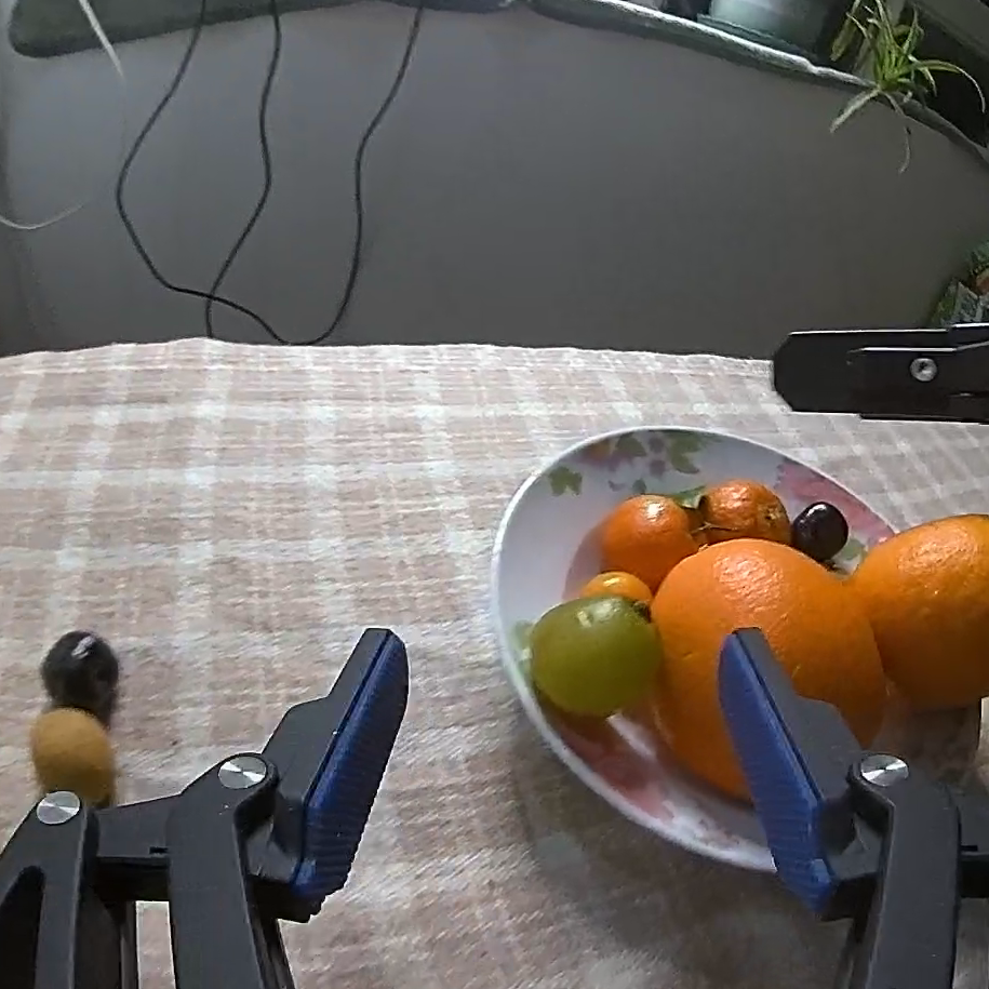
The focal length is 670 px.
Query: If we want the green round fruit at pixel (590, 651) and the small dark fruit at pixel (80, 670) less likely to touch, which way should the green round fruit at pixel (590, 651) be nudged sideways in the picture, right or left?
Result: right
Query: Reading this image like a line of Arabic text, which would you reach first, the small yellow fruit at pixel (68, 744) or the green round fruit at pixel (590, 651)?
Result: the green round fruit
Query: Is it true that the small yellow fruit at pixel (68, 744) is anywhere but the right half of the image?
Result: yes
